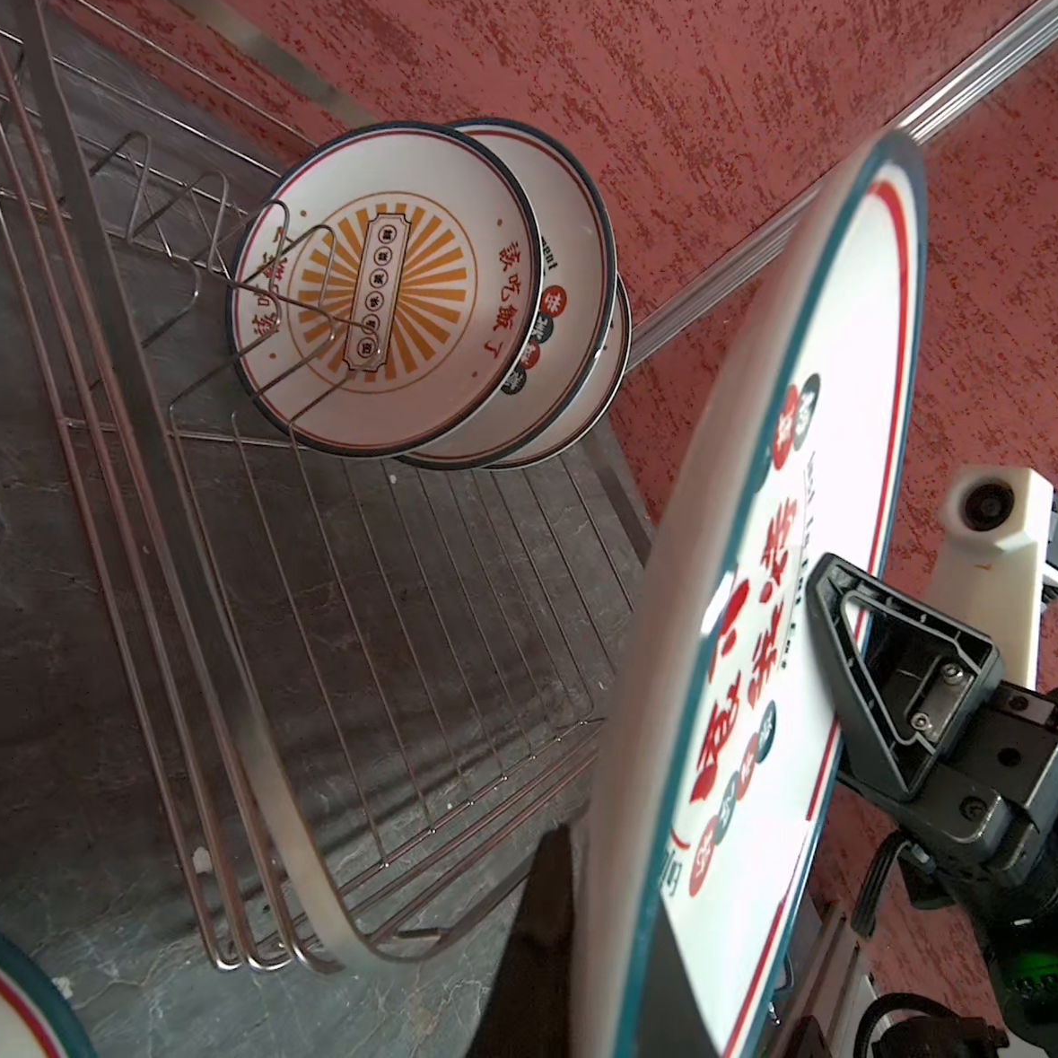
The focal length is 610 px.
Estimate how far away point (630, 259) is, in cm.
78.8
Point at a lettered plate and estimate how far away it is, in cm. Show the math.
Pixel: (387, 270)
Endpoints: (329, 450), (441, 127)
Apparent span = sqrt((441 - 329)**2 + (450 - 127)**2) = 342 px
Physical span ~ 17.9 cm
Distance from the camera = focal length * physical span / apparent span = 610 * 17.9 / 342 = 31.9 cm
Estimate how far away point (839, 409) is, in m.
0.161
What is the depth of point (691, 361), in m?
0.900
